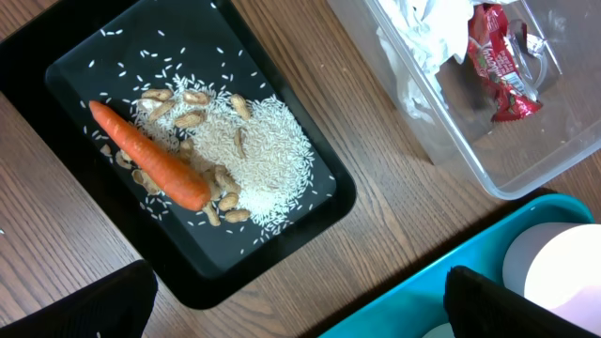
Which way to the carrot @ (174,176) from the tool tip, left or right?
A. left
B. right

A

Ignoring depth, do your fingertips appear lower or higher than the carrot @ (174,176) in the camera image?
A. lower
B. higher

A

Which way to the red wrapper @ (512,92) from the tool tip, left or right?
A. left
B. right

B

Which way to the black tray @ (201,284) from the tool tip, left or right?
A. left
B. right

A

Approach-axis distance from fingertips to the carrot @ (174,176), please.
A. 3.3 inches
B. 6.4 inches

B

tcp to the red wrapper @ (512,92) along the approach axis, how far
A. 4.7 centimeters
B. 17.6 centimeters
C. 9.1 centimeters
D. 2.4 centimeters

B

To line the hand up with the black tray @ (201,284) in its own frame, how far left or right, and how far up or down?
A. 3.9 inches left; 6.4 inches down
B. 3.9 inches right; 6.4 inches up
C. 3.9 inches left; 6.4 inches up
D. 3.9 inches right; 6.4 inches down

A

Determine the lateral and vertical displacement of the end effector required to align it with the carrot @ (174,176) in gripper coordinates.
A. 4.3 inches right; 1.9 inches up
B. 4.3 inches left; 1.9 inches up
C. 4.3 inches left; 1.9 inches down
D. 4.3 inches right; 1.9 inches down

C

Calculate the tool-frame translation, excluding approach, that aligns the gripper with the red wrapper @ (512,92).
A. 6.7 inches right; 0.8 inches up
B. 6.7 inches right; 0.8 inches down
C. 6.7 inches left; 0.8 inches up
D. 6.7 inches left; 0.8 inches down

A

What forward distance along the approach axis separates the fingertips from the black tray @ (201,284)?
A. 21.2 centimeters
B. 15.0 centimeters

B

